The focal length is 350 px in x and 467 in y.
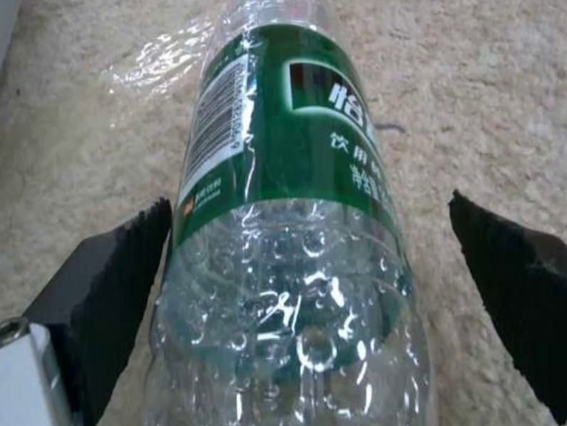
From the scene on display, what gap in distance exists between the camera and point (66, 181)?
15.6cm

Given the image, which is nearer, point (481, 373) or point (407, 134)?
point (481, 373)

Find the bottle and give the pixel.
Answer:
(285,205)

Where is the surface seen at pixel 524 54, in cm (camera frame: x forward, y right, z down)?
(19.1, 13.6, -6.7)

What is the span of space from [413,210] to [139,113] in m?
0.137

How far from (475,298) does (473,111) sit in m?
0.080

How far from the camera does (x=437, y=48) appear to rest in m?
0.195

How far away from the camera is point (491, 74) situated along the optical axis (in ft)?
0.602

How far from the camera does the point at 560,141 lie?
160 millimetres

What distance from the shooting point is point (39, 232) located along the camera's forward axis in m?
0.143

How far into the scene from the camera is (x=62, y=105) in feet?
0.594

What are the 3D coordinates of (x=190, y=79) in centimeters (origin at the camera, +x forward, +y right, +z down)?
(18.8, -5.0, -5.5)

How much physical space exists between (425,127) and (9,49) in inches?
9.47

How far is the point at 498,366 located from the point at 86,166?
17.8 cm

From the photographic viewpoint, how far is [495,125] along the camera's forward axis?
16.6 centimetres

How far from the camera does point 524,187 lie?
14.8 cm

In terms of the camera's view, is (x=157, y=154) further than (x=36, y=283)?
Yes

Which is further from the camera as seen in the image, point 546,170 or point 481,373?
point 546,170
